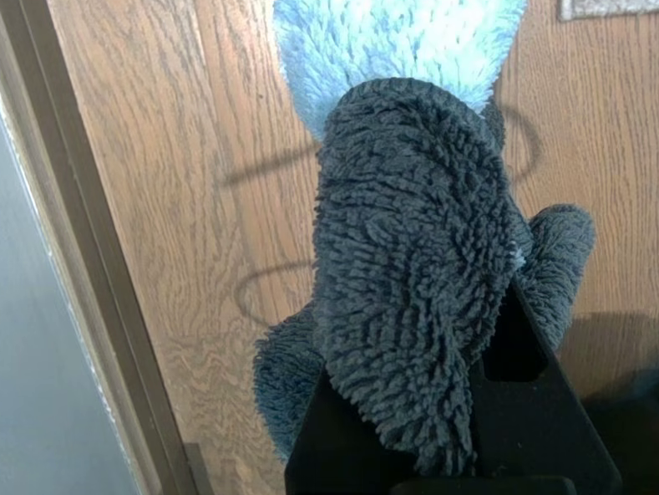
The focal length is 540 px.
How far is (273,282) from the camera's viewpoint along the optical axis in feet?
1.766

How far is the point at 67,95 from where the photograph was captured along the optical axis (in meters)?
0.464

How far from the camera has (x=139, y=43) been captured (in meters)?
0.453

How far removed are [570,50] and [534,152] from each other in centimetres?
8.7

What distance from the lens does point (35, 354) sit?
0.440 meters

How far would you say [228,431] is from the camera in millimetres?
621

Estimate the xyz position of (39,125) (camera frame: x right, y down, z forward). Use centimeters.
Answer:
(-21.8, -9.2, 43.0)

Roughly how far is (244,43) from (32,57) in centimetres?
15.6

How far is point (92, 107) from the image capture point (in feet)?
1.569

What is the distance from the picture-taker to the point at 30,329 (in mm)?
435

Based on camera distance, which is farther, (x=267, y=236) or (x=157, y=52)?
(x=267, y=236)

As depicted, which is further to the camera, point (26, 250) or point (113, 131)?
point (113, 131)

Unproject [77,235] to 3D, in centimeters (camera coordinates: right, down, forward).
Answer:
(-20.7, -1.0, 47.0)

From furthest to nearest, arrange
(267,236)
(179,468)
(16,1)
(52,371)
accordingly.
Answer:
(179,468) > (267,236) > (52,371) > (16,1)

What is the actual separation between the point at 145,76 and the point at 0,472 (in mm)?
314

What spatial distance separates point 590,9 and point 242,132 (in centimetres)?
29.8

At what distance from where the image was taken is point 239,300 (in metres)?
0.550

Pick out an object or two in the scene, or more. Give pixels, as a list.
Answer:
- cloth (408, 252)
